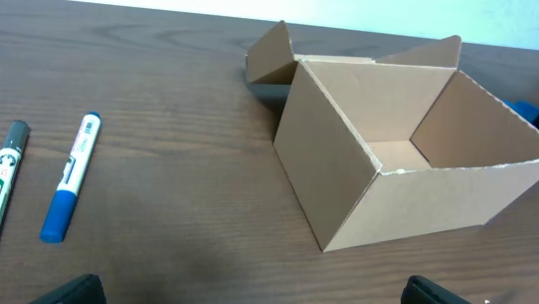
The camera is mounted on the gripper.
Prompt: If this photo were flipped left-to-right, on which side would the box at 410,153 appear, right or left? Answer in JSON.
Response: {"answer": "left"}

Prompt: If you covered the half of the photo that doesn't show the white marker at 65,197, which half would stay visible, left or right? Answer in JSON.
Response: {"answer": "left"}

